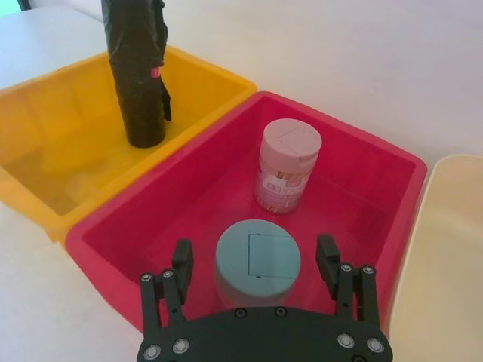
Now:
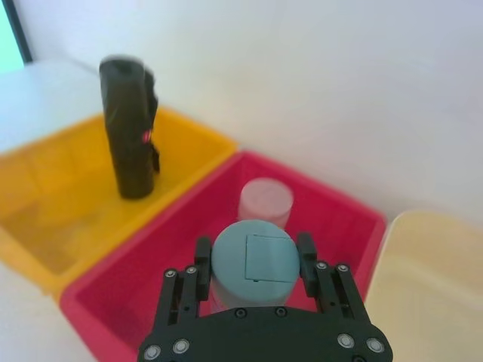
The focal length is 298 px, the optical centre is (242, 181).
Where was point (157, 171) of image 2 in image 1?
[168, 119]
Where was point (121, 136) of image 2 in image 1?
[127, 70]
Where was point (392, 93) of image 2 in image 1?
[441, 17]
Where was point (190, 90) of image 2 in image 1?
[202, 31]
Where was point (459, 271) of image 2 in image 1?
out of view
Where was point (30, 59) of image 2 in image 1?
[29, 8]
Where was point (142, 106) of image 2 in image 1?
[149, 32]
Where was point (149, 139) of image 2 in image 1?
[158, 75]
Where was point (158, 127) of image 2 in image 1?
[168, 66]
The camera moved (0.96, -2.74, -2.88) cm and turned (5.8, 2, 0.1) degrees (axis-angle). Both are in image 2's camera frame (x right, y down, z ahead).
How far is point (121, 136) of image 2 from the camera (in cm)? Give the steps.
Same point in image 1: (127, 70)
Lens distortion: small
With the camera's turn undone = (127, 70) rotated by (-5.8, -2, -0.1) degrees = (119, 102)
Disparity in y = 102 - 136 = -34 px
Pixels from centre = 102 - 181 = -79 px
Depth = (focal length * move down - pixels from centre * move ahead) / disparity = (298 * (-2.74) - (-79) * (-2.88)) / (-34) = (-816.52 - 227.52) / (-34) = -1044.04 / (-34) = 30.7 cm
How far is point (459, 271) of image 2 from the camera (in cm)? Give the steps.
Same point in image 1: out of view, so can't triangulate
Depth ≈ 31.0 cm
